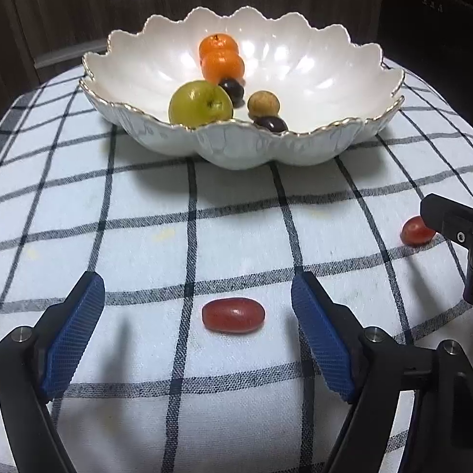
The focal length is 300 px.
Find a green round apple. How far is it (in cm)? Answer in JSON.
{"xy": [199, 103], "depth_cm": 19.6}
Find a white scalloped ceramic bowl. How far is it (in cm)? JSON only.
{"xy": [333, 86], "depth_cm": 26.9}
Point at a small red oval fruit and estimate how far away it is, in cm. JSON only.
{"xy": [237, 316], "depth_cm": 12.9}
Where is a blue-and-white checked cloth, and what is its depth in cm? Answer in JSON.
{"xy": [167, 404], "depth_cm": 11.0}
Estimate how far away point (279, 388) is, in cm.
11.2
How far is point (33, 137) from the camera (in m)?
0.265
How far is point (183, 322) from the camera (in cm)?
14.0
